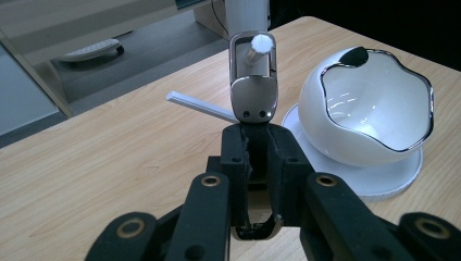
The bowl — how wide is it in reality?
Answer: approximately 13.5 centimetres
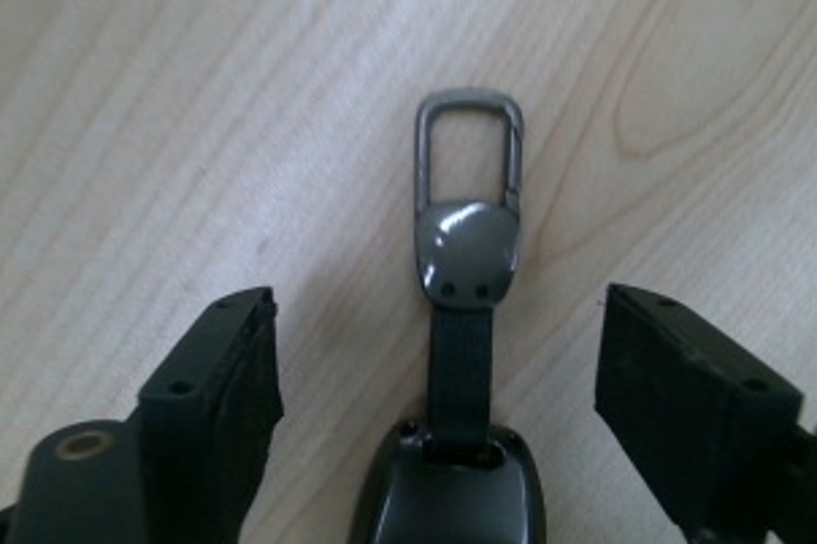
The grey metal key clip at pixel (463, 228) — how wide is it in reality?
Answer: approximately 2.1 centimetres
